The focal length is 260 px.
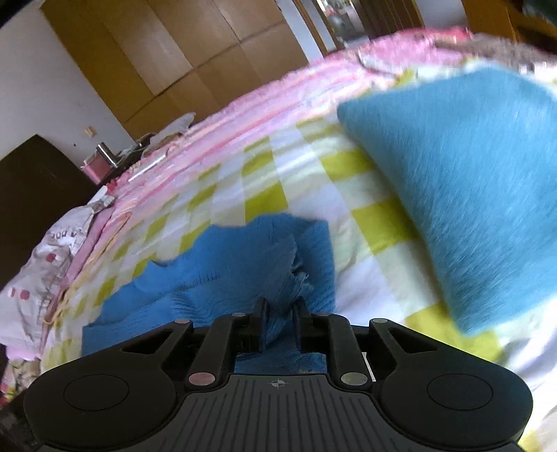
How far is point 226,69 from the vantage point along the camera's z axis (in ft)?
5.668

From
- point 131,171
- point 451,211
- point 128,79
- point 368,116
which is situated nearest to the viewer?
point 451,211

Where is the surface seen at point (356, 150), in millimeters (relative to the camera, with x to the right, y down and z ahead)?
(95, -111, 297)

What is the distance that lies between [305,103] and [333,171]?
34.7cm

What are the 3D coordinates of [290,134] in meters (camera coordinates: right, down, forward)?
(0.019, -0.186, 0.430)

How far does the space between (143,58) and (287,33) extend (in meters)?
1.191

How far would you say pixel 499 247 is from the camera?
95 millimetres

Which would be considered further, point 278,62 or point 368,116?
point 278,62

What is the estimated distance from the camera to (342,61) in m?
0.741

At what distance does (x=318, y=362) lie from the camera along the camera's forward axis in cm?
13.1

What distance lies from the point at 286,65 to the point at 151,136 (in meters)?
1.201

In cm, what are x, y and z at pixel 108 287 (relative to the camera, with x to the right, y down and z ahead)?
(-30.9, 8.5, 39.0)

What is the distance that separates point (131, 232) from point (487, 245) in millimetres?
614

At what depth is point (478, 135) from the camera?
4.84 inches

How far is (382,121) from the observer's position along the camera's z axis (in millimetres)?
193

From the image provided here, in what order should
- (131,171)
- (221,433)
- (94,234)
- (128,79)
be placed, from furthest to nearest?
1. (128,79)
2. (131,171)
3. (94,234)
4. (221,433)

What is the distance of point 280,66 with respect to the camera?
1.772m

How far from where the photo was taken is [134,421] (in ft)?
0.122

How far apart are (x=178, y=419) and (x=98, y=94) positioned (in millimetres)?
2610

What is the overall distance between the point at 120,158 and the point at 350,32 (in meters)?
4.555

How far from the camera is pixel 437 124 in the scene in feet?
0.473

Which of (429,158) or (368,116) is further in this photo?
(368,116)

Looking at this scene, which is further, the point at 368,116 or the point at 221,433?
the point at 368,116
